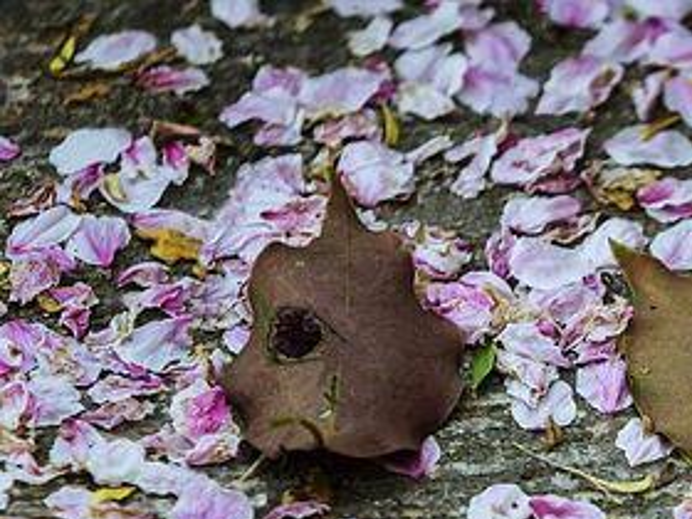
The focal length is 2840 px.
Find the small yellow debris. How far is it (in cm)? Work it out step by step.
Position in the image: (599, 480)
Edges: (515, 446), (651, 490)
Apparent size = √((651 − 515)² + (490 − 446)²) = 143 px
Physical size ≈ 2.5 cm
Depth = focal length × physical size / apparent size = 2840 × 2.5 / 143 = 49.7 cm
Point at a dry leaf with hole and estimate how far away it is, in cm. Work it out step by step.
Position in the image: (342, 347)
Edges: (334, 181), (357, 455)
Apparent size = √((357 − 334)² + (455 − 181)²) = 275 px
Physical size ≈ 4.8 cm
Depth = focal length × physical size / apparent size = 2840 × 4.8 / 275 = 49.6 cm
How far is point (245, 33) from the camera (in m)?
0.584
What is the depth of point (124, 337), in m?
0.513
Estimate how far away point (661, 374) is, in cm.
50.2
